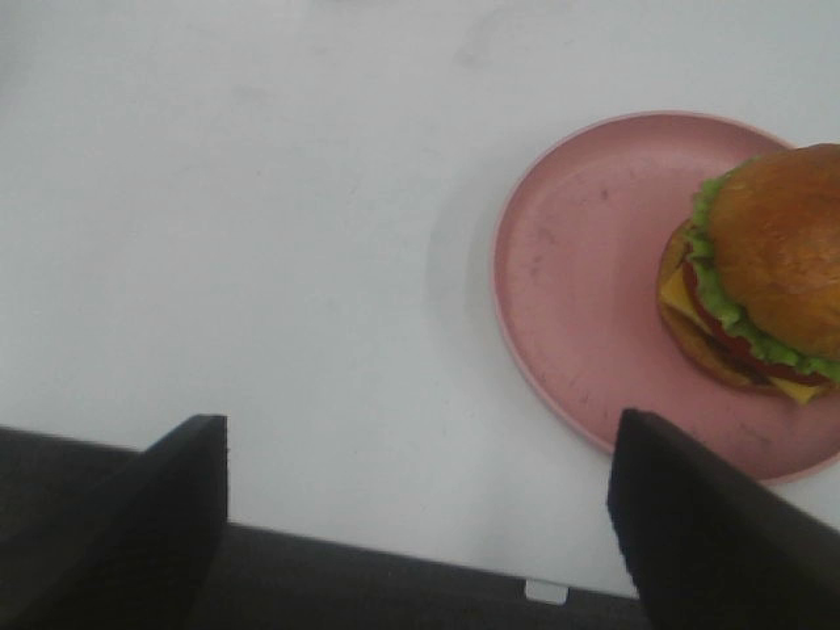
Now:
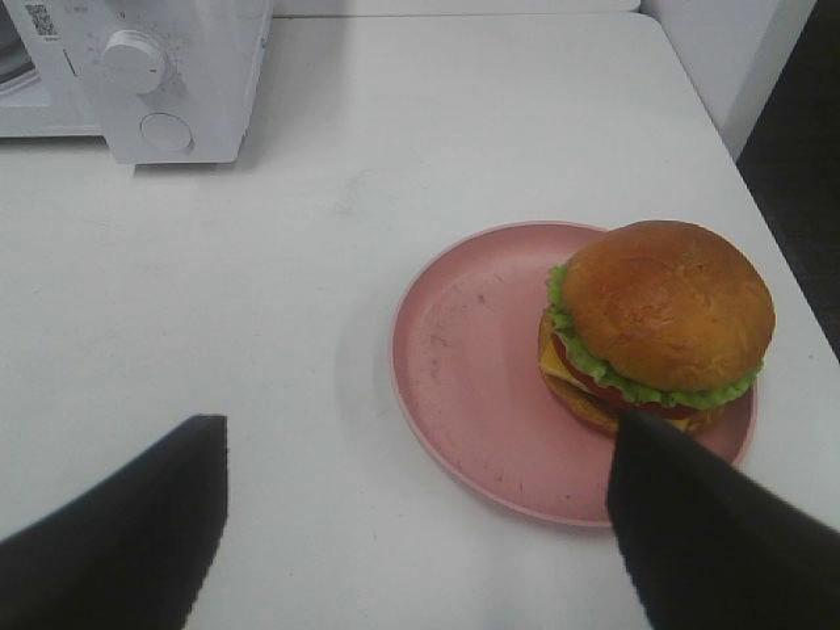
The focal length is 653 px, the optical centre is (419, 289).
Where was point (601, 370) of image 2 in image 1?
[734, 316]
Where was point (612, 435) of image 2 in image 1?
[721, 381]
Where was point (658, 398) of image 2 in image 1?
[792, 360]
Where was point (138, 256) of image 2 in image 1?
[240, 79]
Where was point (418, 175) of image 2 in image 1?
[560, 27]
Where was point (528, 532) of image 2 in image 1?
[602, 460]
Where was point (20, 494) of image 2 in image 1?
[106, 312]
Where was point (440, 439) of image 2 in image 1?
[528, 345]
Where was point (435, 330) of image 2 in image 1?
[545, 222]
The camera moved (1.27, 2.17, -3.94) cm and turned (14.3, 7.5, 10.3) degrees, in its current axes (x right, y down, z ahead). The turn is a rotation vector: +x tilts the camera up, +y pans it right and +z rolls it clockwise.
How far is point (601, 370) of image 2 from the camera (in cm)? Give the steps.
In image 1: (734, 316)
Lens distortion: small
Corrected for the turn = (734, 316) rotated by (-14.3, -7.5, -10.3) degrees = (656, 429)
Parallax in y = 429 − 370 = 59 px
Pixels from centre = 429 − 289 = 140 px
Depth = (focal length × move down − pixels from centre × move ahead) / parallax = (653 × 2.17 − 140 × (-3.94)) / 59 = (1417.01 − (-551.6)) / 59 = 1968.61 / 59 = 33.4 cm
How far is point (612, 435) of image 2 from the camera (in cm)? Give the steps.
In image 1: (721, 381)
Lens distortion: small
Corrected for the turn = (721, 381) rotated by (-14.3, -7.5, -10.3) degrees = (663, 496)
Parallax in y = 496 − 435 = 61 px
Pixels from centre = 496 − 289 = 207 px
Depth = (focal length × move down − pixels from centre × move ahead) / parallax = (653 × 2.17 − 207 × (-3.94)) / 61 = (1417.01 − (-815.58)) / 61 = 2232.59 / 61 = 36.6 cm
